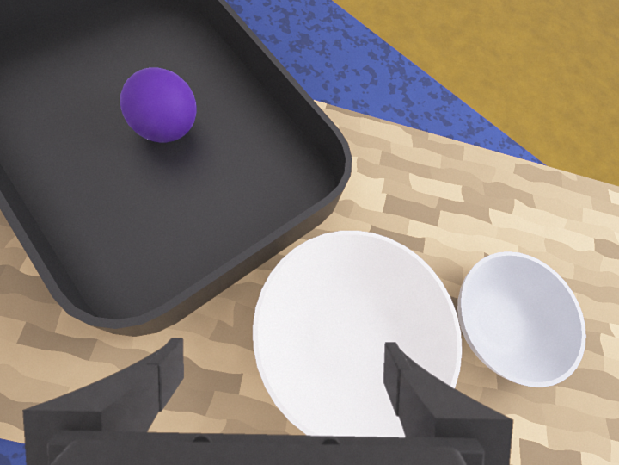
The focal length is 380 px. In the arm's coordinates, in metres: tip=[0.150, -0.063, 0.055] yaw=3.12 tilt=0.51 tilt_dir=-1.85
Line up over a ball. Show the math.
Ball: pixel (158, 104)
Spot straight below the gripper: (272, 367)
Error right in the image ≈ -0.095 m
Error up in the image ≈ 0.179 m
Image right, in the arm's axes = (cos(yaw), sin(yaw)) = (cos(3.12), sin(3.12)) = (-1.000, 0.022)
Image up, in the arm's axes = (-sin(yaw), cos(yaw)) = (-0.022, -1.000)
Move = error right × image right + error up × image up = -0.095 × (-1.000, 0.022) + 0.179 × (-0.022, -1.000) = (0.091, -0.181) m
New position = tip + move = (0.150, -0.063) + (0.091, -0.181) = (0.241, -0.244) m
Length of the move = √(0.091² + (-0.181)²) = 0.203 m
Lined up before the move (within 0.02 m)? 0.203 ≥ 0.02, so no
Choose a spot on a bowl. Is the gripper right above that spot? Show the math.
Bowl: pixel (346, 330)
Spot straight below the gripper: (272, 367)
Error right in the image ≈ 0.056 m
Error up in the image ≈ 0.029 m
Image right, in the arm's axes = (cos(yaw), sin(yaw)) = (cos(3.12), sin(3.12)) = (-1.000, 0.022)
Image up, in the arm's axes = (-sin(yaw), cos(yaw)) = (-0.022, -1.000)
Move = error right × image right + error up × image up = 0.056 × (-1.000, 0.022) + 0.029 × (-0.022, -1.000) = (-0.057, -0.028) m
New position = tip + move = (0.150, -0.063) + (-0.057, -0.028) = (0.093, -0.091) m
Length of the move = √((-0.057)² + (-0.028)²) = 0.064 m
Lined up (within 0.02 m)? 0.064 ≥ 0.02, so no
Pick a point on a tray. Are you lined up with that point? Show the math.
Tray: pixel (140, 195)
Spot straight below the gripper: (272, 367)
Error right in the image ≈ -0.112 m
Error up in the image ≈ 0.129 m
Image right, in the arm's axes = (cos(yaw), sin(yaw)) = (cos(3.12), sin(3.12)) = (-1.000, 0.022)
Image up, in the arm's axes = (-sin(yaw), cos(yaw)) = (-0.022, -1.000)
Move = error right × image right + error up × image up = -0.112 × (-1.000, 0.022) + 0.129 × (-0.022, -1.000) = (0.109, -0.131) m
New position = tip + move = (0.150, -0.063) + (0.109, -0.131) = (0.259, -0.194) m
Length of the move = √(0.109² + (-0.131)²) = 0.170 m
Lined up (within 0.02 m)? 0.170 ≥ 0.02, so no
